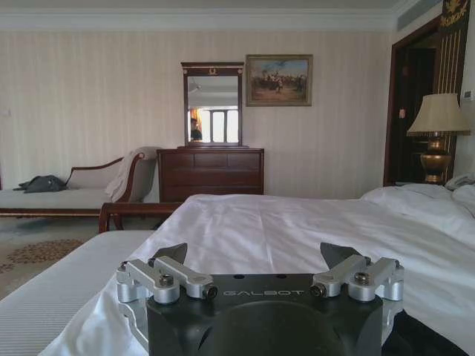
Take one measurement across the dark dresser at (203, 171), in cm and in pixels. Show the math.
True size ≈ 113.0 cm
Opposite edges: (158, 174), (263, 168)
Apparent size = √((263 - 158)² + (174 - 168)²) = 105 px
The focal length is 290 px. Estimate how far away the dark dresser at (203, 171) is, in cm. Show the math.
Distance = focal length · true size / apparent size = 290 · 113.0 / 105 = 312.1 cm
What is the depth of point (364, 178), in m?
3.64
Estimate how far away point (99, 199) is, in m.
2.96
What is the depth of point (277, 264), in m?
0.77
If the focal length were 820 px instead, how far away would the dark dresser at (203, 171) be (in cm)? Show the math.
Distance = focal length · true size / apparent size = 820 · 113.0 / 105 = 882.5 cm
